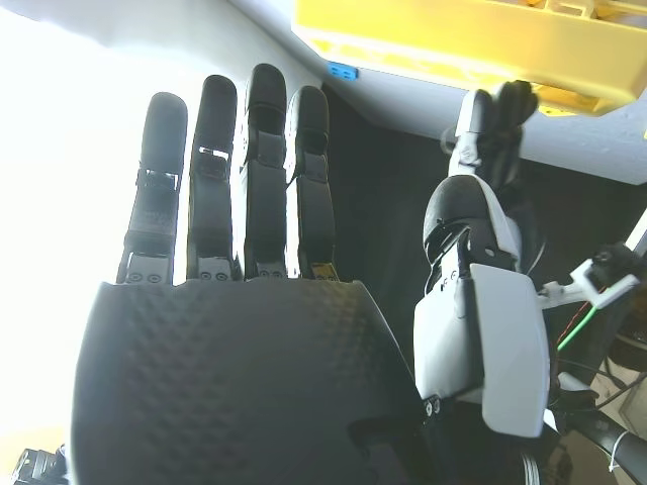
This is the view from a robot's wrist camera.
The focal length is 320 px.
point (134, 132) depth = 38 cm
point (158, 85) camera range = 39 cm
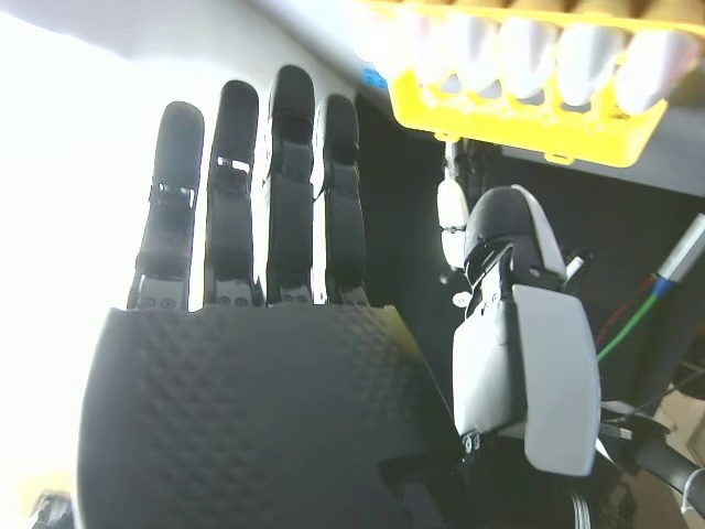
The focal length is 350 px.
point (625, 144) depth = 34 cm
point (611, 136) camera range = 34 cm
